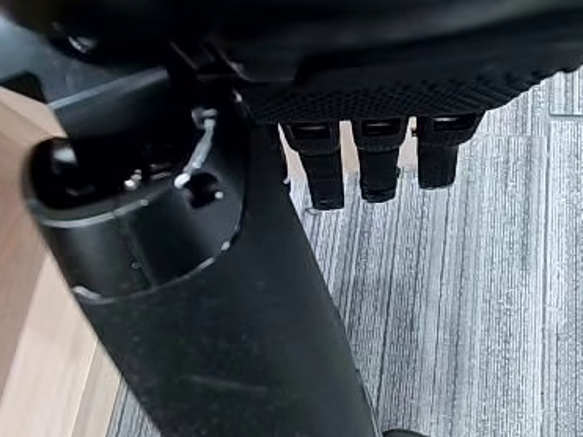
nearest pick (pixel <233, 258>, pixel <87, 433>): pixel <233, 258>
nearest pick (pixel <520, 330>, pixel <121, 205>): pixel <121, 205>
nearest pick (pixel <277, 384>, pixel <65, 293>): pixel <277, 384>
distance between pixel <65, 293> and pixel <233, 258>: 24 inches
